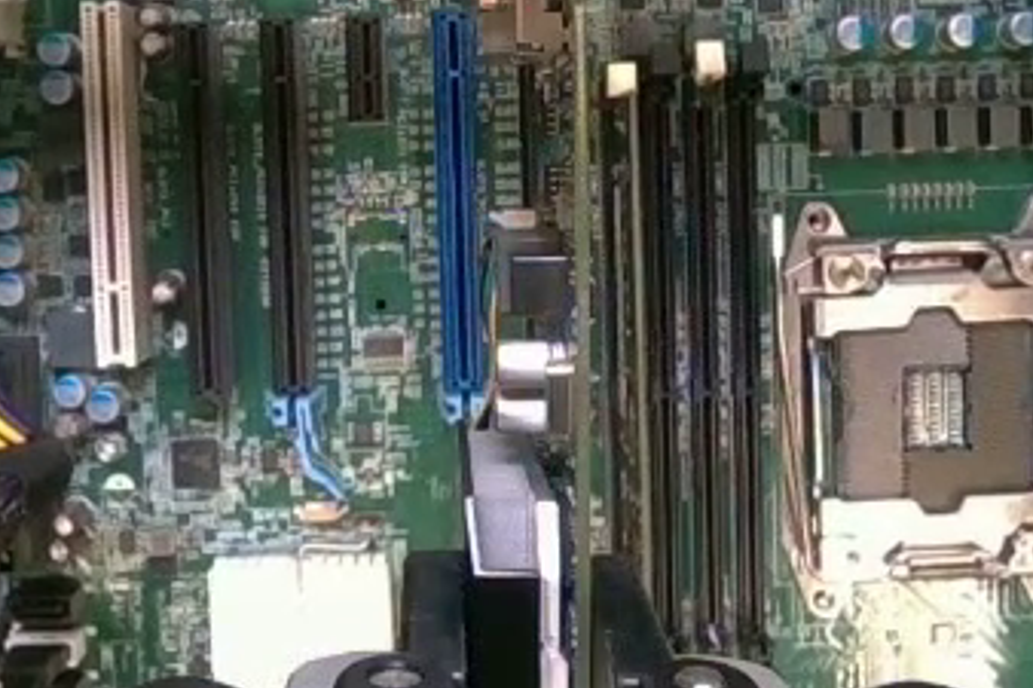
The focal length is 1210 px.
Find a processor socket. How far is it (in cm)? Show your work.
Position in the image: (924, 395)
Edges: (932, 239), (941, 575)
Apparent span = √((941 - 932)² + (575 - 239)²) = 336 px
Actual span ≈ 8.2 cm
Distance from the camera = focal length × actual span / apparent span = 1210 × 8.2 / 336 = 29.5 cm
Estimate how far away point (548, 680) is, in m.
0.149
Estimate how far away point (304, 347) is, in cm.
28.8
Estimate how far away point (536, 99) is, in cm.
28.2
